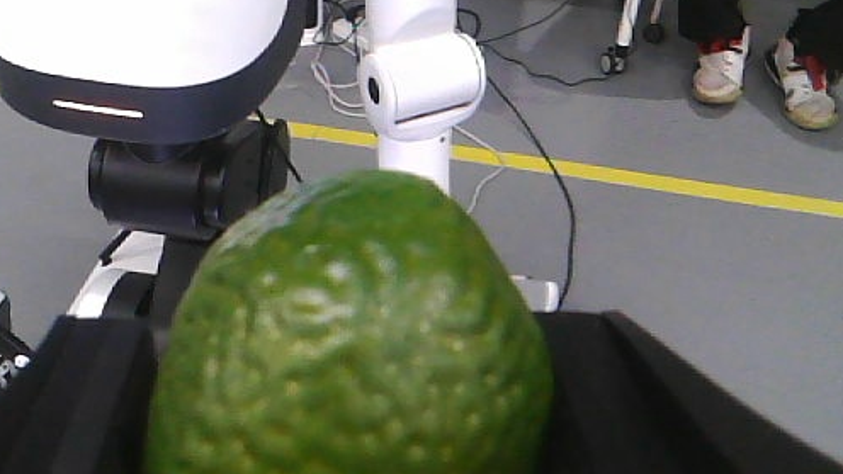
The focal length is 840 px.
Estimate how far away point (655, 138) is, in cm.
214.4
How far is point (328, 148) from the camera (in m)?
2.103
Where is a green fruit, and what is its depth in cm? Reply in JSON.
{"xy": [350, 400], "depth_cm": 8.7}
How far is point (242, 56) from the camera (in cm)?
68.2
